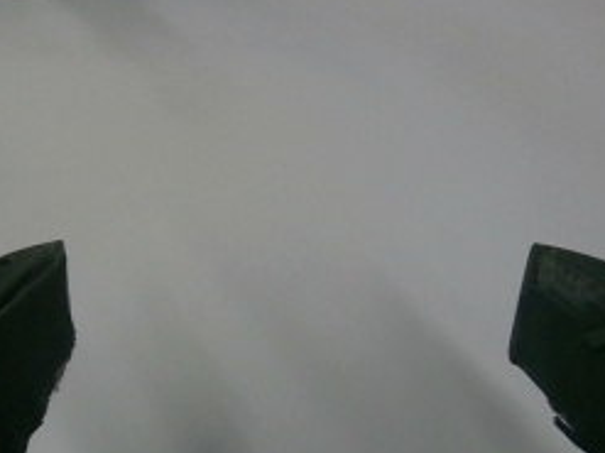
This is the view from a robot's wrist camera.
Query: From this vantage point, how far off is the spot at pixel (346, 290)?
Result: 20.5 cm.
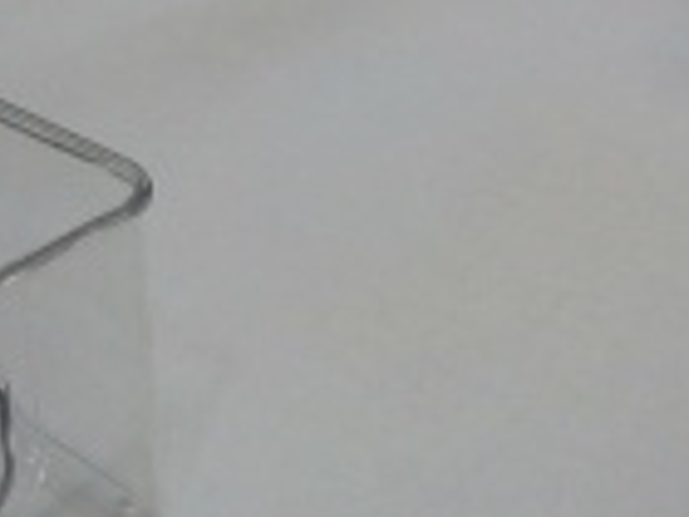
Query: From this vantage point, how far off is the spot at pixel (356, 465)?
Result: 23.0 cm.
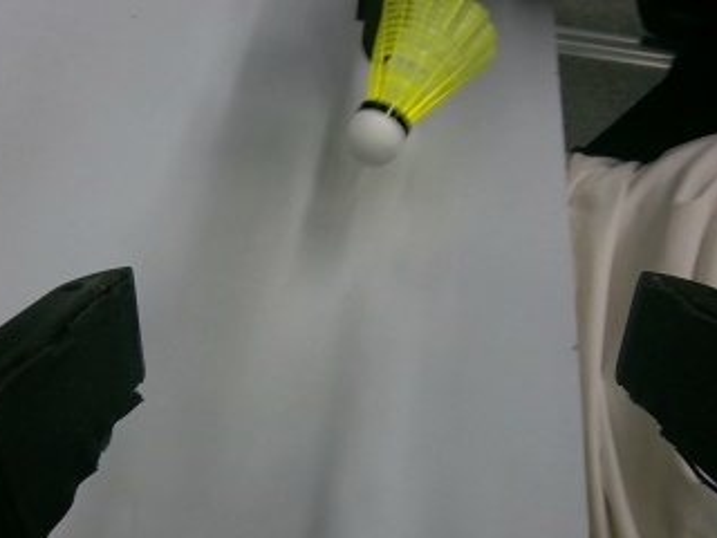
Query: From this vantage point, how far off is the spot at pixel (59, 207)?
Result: 28.1 cm.
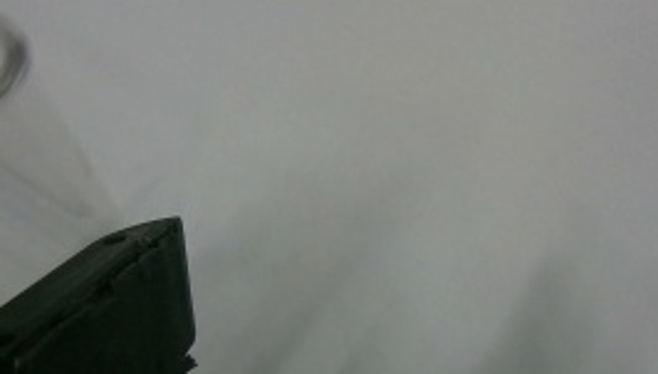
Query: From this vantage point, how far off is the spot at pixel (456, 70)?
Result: 19.6 cm.
